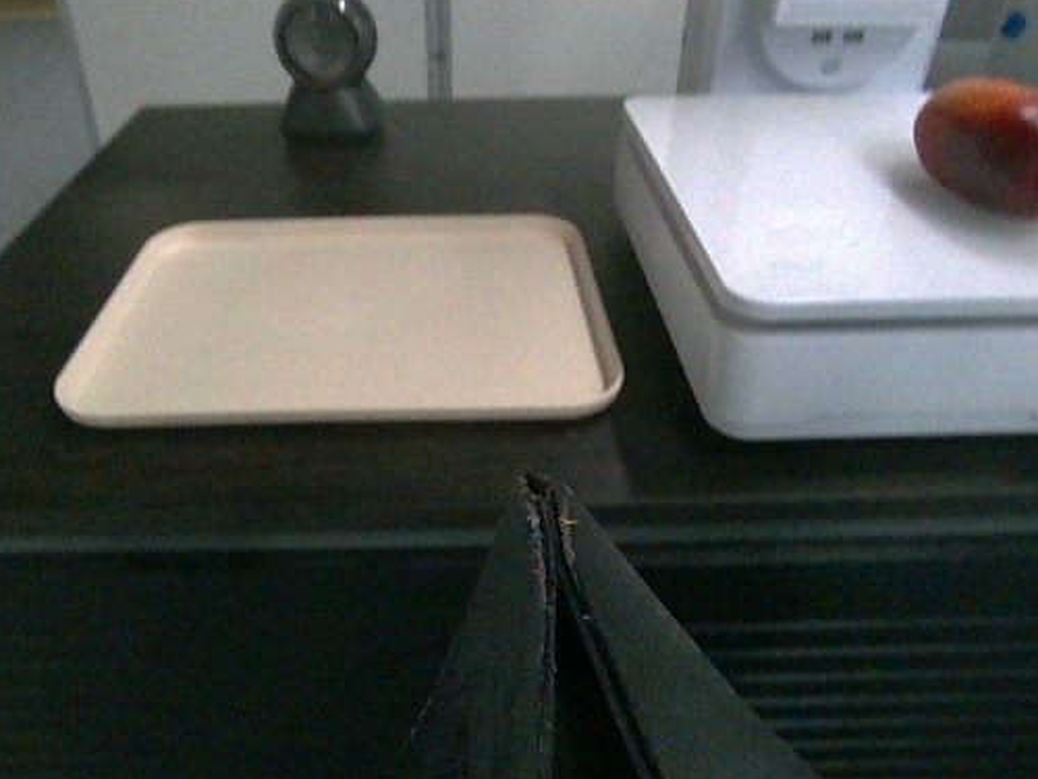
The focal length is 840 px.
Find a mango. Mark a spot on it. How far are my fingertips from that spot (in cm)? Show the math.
Where the fingertips would meet: at (538, 526), depth ≈ 10.0 cm
Mango: at (1009, 146), depth ≈ 39.0 cm
Ahead = object depth - fingertip depth = 39.0 - 10.0 = 29.0 cm
Right of the fingertips ≈ 24.7 cm
Down from the fingertips ≈ -11.3 cm
Straight-line distance = √(ahead² + right² + down²) = √(29.0² + 24.7² + (-11.3)²) = 39.7 cm
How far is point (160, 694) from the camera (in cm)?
43.6
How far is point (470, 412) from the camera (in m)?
0.425
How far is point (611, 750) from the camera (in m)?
0.075
